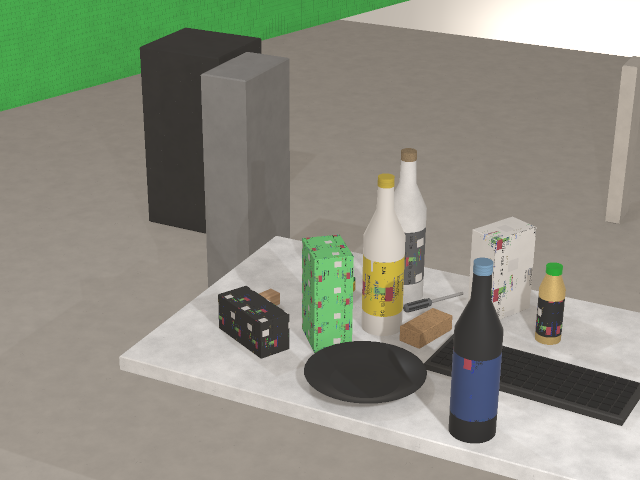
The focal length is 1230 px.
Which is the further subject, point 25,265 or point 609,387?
point 25,265

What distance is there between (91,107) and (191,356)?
3.56 m

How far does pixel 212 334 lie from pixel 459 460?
1.832 feet

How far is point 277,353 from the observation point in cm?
221.1

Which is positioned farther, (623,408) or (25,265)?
(25,265)

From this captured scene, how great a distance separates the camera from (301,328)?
229.7 cm

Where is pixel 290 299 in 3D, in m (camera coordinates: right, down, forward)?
(-0.058, 0.116, 2.405)

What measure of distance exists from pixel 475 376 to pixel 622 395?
0.31 metres

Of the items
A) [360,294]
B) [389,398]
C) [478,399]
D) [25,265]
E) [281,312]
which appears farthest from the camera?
[25,265]

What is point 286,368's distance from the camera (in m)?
2.16

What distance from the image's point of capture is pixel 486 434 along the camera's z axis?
195.1cm

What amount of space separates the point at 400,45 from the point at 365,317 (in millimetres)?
4457

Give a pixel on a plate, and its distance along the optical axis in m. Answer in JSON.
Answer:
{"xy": [365, 372], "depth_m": 2.144}

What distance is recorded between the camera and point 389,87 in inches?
231.40

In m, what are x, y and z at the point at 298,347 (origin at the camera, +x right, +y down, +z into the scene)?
(-0.039, 0.195, 2.231)

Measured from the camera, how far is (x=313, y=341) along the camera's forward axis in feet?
7.25

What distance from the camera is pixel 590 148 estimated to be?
16.806ft

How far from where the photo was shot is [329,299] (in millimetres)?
2176
